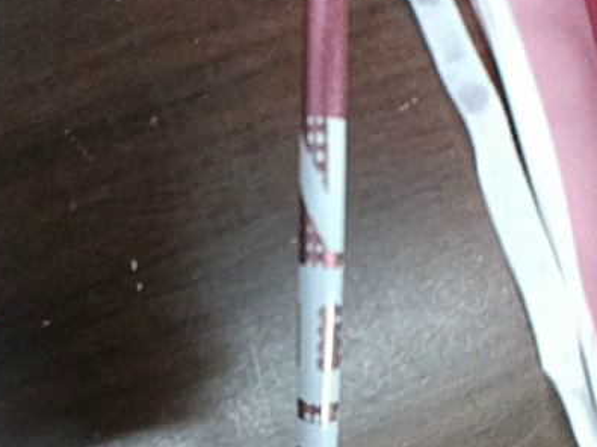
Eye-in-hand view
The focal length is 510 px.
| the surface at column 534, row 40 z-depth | 6.5 inches |
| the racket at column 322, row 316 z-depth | 3.0 inches |
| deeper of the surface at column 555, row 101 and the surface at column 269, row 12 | the surface at column 555, row 101 |
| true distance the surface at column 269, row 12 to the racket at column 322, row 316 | 3.8 inches |
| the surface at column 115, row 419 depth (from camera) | 5.0 inches |
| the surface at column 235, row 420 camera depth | 5.5 inches |
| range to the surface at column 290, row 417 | 5.7 inches |
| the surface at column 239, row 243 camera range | 5.4 inches |
